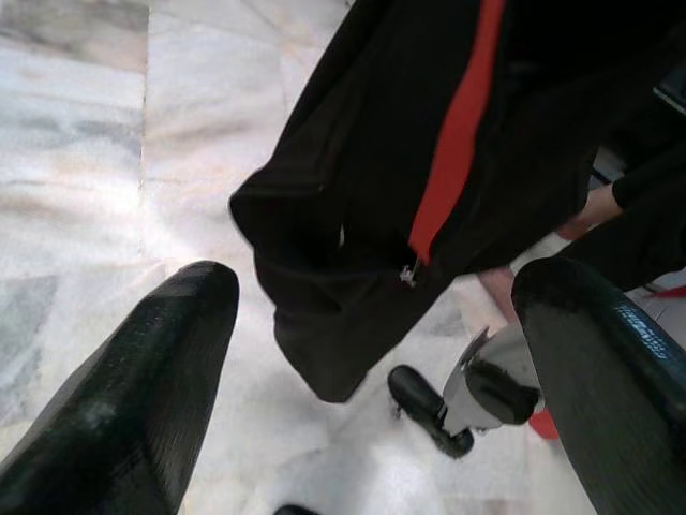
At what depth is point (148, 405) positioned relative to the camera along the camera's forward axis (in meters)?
0.057

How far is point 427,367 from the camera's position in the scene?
849 mm

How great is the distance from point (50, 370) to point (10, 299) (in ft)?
0.482

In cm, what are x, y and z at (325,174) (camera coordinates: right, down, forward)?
(-1.0, -3.4, 18.2)

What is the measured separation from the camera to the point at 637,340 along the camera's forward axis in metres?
0.065

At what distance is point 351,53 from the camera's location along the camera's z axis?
0.505ft

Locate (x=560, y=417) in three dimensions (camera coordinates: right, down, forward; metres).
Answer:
(0.041, 0.031, 0.083)

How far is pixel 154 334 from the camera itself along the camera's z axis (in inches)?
2.58

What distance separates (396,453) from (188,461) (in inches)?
29.71

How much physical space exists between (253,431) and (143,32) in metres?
0.953

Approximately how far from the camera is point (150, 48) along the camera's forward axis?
1.020 metres

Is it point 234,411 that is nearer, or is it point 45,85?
point 234,411

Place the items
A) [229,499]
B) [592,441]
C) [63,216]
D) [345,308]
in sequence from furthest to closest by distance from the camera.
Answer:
[63,216], [229,499], [345,308], [592,441]

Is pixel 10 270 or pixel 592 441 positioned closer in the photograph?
pixel 592 441

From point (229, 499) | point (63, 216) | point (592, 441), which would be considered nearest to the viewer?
point (592, 441)

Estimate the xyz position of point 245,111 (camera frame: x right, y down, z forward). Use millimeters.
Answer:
(-239, -337, 1004)

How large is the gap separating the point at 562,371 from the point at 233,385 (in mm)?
721

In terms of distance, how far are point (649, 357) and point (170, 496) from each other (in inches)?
2.93

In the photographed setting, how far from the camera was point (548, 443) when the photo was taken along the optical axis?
0.827m

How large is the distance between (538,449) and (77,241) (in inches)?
37.26

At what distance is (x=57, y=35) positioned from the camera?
0.976 meters

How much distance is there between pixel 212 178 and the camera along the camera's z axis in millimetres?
911

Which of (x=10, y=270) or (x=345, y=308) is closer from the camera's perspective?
(x=345, y=308)
